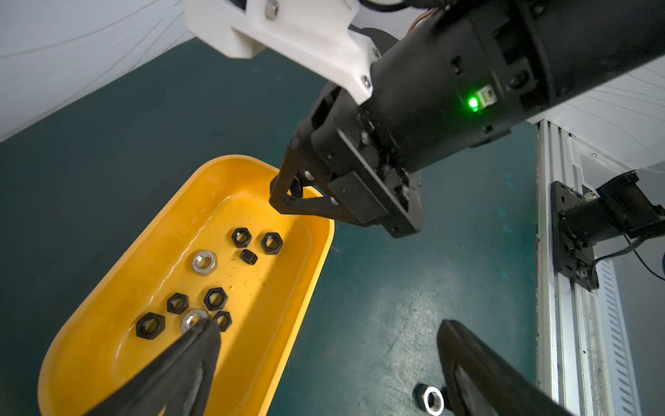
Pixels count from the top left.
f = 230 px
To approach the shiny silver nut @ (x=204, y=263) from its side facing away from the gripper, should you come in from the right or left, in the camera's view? left
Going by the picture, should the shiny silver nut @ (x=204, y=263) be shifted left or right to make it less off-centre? right
